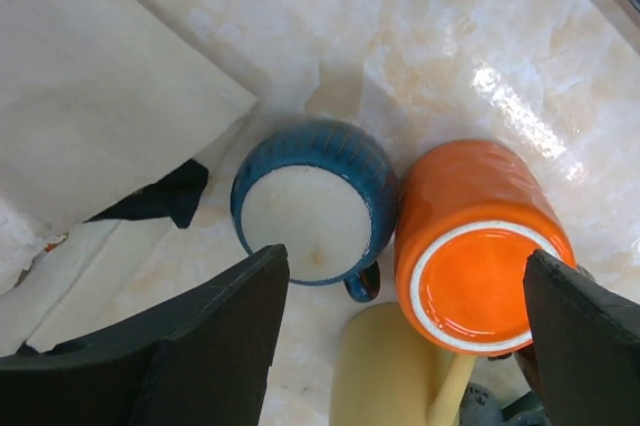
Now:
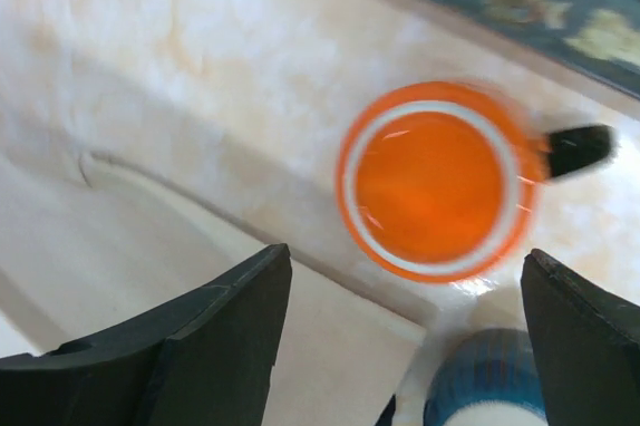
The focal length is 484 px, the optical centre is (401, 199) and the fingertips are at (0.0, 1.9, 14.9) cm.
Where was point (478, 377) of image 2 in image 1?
[302, 141]
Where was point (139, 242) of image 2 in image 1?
out of view
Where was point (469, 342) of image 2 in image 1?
[299, 125]
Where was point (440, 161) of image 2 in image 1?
out of view
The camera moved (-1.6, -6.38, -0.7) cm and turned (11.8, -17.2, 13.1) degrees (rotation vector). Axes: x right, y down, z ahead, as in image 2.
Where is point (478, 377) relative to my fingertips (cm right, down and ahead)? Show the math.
Same point in image 1: (302, 141)
Lens distortion: small
Corrected for the turn = (302, 141) rotated by (-11.8, 17.2, -13.1) degrees = (449, 248)
Shift in y = 248 - 377 = -129 px
Pixels from centre = 248 - 199 = 49 px
Depth = (focal length · move down - pixels from centre · move ahead) / shift = (484 · (-6.38) - 49 · (-0.7)) / (-129) = (-3087.92 - (-34.3)) / (-129) = -3053.62 / (-129) = 23.7 cm
Right of the camera = (x - centre x) · depth / focal length = (478 - 401) · 23.7 / 484 = 3.8 cm
Down from the camera = (y - centre y) · depth / focal length = (377 - 199) · 23.7 / 484 = 8.7 cm
Offset = (right, down, depth) - fingertips = (3.8, 8.7, 23.7) - (0.0, 1.9, 14.9) = (3.8, 6.8, 8.8) cm
If I closed now, would that point be between the fingertips? no
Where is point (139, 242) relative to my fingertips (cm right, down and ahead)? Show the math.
Same point in image 1: out of view, so can't triangulate
Estimated depth ≈ 26.6 cm
Right of the camera = (x - centre x) · depth / focal length = (139 - 401) · 26.6 / 484 = -14.4 cm
Down from the camera = (y - centre y) · depth / focal length = (242 - 199) · 26.6 / 484 = 2.4 cm
Offset = (right, down, depth) - fingertips = (-14.4, 2.4, 26.6) - (0.0, 1.9, 14.9) = (-14.4, 0.5, 11.7) cm
If I closed now, would that point be between the fingertips? no
